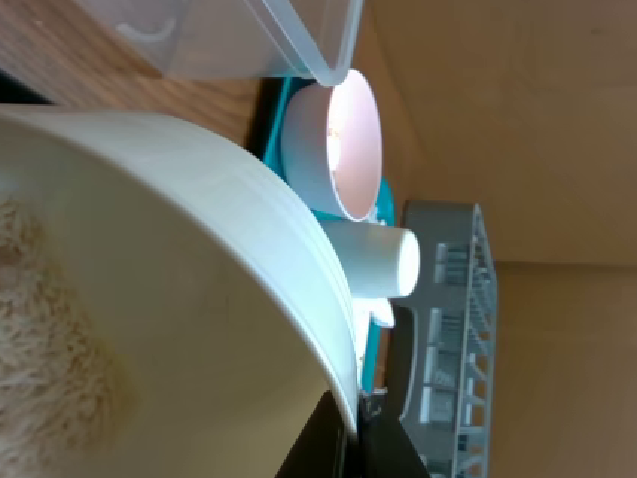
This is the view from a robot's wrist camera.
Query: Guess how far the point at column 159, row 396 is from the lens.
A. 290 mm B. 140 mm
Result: B. 140 mm
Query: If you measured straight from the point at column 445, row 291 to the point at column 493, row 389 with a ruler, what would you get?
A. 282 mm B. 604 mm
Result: B. 604 mm
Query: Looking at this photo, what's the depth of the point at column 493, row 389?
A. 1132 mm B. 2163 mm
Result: A. 1132 mm
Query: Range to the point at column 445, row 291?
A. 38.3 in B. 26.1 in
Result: B. 26.1 in
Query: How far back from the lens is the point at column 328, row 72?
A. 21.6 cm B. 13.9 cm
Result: A. 21.6 cm
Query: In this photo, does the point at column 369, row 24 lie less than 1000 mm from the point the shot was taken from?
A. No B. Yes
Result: B. Yes
